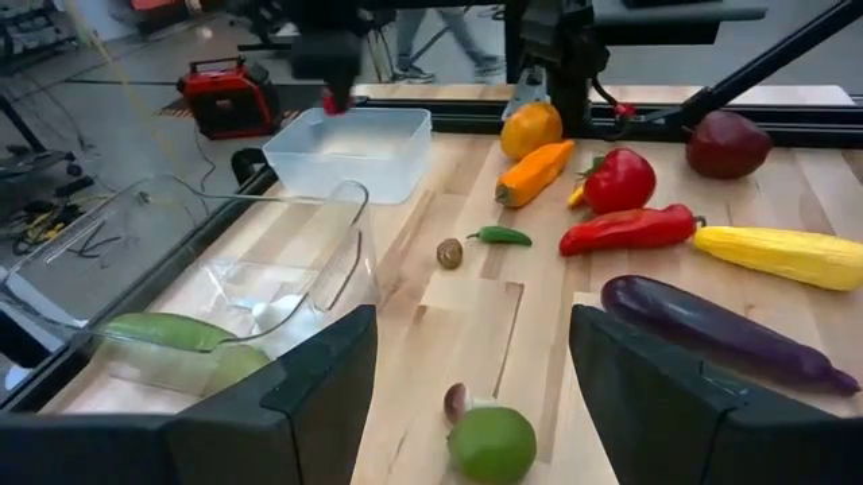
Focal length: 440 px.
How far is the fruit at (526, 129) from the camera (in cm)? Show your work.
Actual span ≈ 7.9 cm
Edge pixels: (500, 142), (559, 114)
Span in the image = sqrt((559 - 500)^2 + (142 - 114)^2) = 65 px
Depth = focal length * actual span / span in the image = 440 * 7.9 / 65 = 53.5 cm
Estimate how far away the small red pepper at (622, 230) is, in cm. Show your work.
Actual span ≈ 13.5 cm
Edge pixels: (561, 238), (703, 220)
Span in the image = sqrt((703 - 561)^2 + (238 - 220)^2) = 143 px
Depth = focal length * actual span / span in the image = 440 * 13.5 / 143 = 41.5 cm
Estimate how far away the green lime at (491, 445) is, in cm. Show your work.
Actual span ≈ 5.3 cm
Edge pixels: (448, 445), (536, 445)
Span in the image = 536 - 448 = 88 px
Depth = focal length * actual span / span in the image = 440 * 5.3 / 88 = 26.5 cm
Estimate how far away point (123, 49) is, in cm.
434.9
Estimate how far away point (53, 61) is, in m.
4.01
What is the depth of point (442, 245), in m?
0.43
